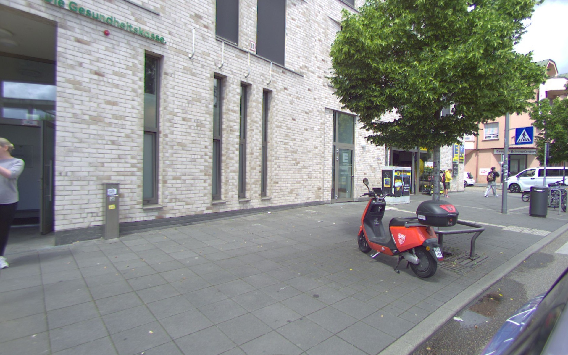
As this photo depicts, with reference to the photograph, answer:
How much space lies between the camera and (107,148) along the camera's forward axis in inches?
225

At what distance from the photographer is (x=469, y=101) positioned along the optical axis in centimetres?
433

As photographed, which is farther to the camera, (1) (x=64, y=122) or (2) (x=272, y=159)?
(2) (x=272, y=159)

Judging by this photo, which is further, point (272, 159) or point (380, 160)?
point (380, 160)

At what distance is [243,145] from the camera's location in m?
8.59

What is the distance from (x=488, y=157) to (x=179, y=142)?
112 ft

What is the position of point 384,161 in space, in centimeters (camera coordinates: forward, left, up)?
(1413, -500, 56)

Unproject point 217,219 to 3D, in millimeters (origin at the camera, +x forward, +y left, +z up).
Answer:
(7690, 1638, -1141)

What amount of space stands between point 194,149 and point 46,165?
291cm

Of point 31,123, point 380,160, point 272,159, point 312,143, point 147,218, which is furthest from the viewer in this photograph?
point 380,160

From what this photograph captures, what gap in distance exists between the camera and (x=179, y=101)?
6.83 metres

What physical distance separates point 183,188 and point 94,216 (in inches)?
74.8

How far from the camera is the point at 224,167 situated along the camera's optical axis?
26.0 feet

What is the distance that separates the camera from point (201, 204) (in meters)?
7.31

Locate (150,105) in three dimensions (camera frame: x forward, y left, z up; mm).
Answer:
(6578, 2900, 1481)

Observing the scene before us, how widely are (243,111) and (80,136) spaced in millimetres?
4362

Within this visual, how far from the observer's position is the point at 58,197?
516cm

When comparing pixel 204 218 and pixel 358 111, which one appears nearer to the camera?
pixel 358 111

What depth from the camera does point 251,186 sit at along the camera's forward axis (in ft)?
28.2

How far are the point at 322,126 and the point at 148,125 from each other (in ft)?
21.3

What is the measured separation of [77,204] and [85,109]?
169 cm

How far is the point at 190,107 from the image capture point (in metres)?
7.02

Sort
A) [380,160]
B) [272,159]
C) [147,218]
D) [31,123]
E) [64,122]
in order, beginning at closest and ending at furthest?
[64,122], [147,218], [31,123], [272,159], [380,160]
